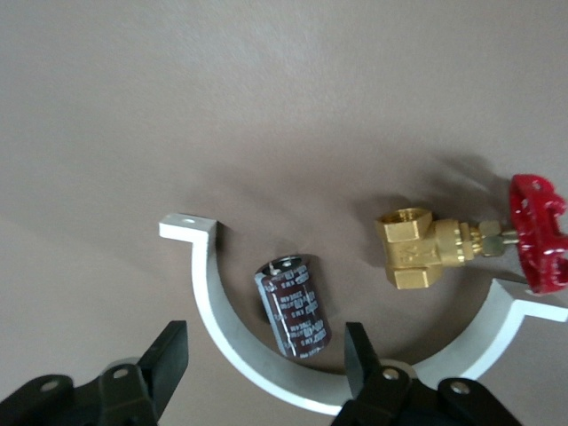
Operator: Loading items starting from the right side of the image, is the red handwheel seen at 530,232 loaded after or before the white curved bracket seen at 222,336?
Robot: before
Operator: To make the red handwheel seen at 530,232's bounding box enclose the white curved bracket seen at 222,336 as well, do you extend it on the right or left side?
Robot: left
